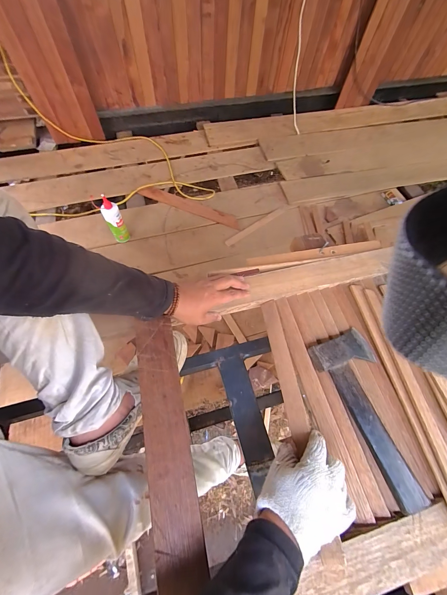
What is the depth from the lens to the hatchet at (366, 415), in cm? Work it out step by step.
Opposite edges: (329, 339), (430, 506)
Physical size across the line of sight ≈ 32.9 cm
Size in the image = √((430 - 329)² + (506 - 339)²) = 195 px
Focal length ≈ 260 px
Depth = focal length · physical size / size in the image = 260 · 32.9 / 195 = 43.9 cm
